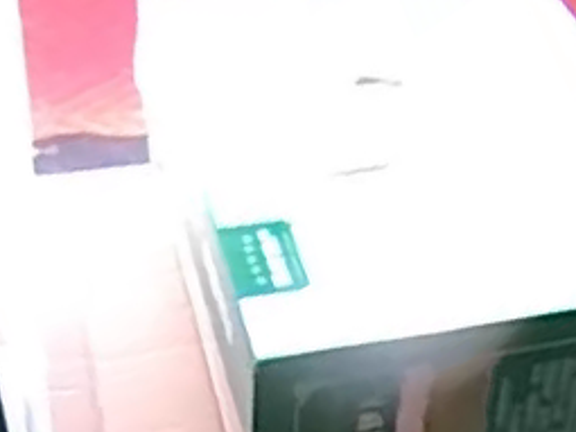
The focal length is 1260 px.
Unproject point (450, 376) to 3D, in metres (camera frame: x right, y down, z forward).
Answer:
(0.079, 0.078, 0.606)

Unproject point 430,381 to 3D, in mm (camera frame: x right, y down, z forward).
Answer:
(69, 80, 605)

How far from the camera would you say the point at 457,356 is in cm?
59.9

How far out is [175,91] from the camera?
0.896 m

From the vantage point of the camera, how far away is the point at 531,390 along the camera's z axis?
2.065ft

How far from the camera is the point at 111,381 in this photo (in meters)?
0.757

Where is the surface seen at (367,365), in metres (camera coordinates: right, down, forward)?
(0.037, 0.070, 0.588)

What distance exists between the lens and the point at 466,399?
0.619 meters

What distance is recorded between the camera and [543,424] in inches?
25.47

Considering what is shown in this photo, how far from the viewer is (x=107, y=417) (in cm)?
74.5

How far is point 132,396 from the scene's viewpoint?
747 mm

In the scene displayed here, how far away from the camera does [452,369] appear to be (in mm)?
604
